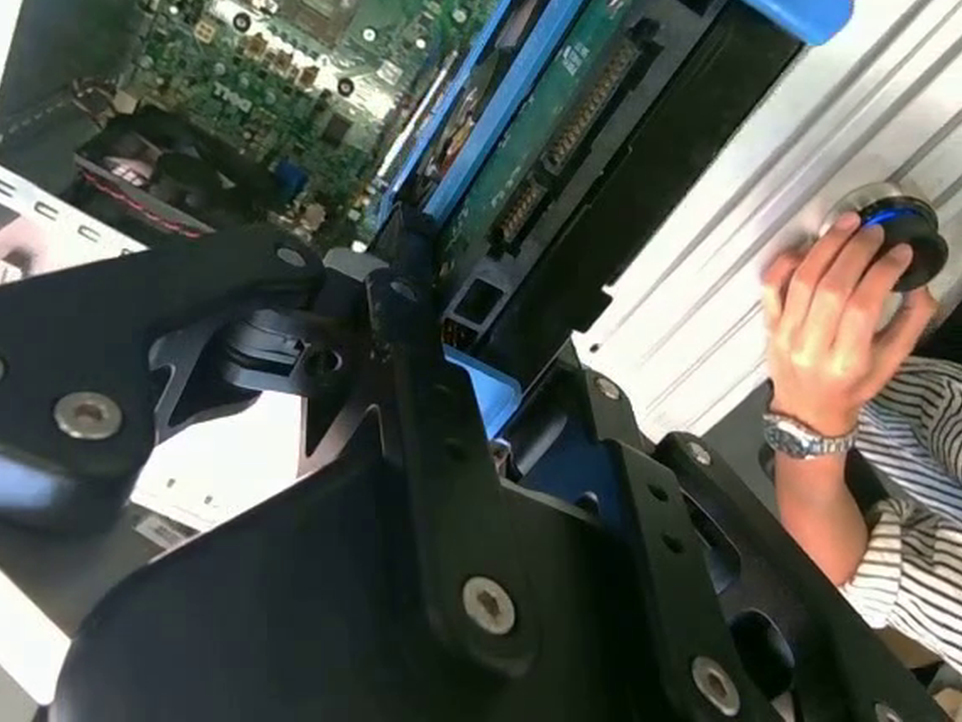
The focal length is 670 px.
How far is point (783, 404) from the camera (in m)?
0.551
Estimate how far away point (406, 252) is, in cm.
14.1
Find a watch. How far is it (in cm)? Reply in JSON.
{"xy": [788, 435], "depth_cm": 55.1}
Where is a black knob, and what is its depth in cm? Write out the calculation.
Pixel: (908, 218)
Endpoints: (888, 197), (929, 280)
Size in the image = √((929 − 888)² + (280 − 197)²) = 93 px
True size ≈ 6.2 cm
Depth = focal length × true size / size in the image = 670 × 6.2 / 93 = 44.7 cm
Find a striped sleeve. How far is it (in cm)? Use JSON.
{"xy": [908, 585], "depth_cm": 64.1}
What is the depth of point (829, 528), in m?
0.629
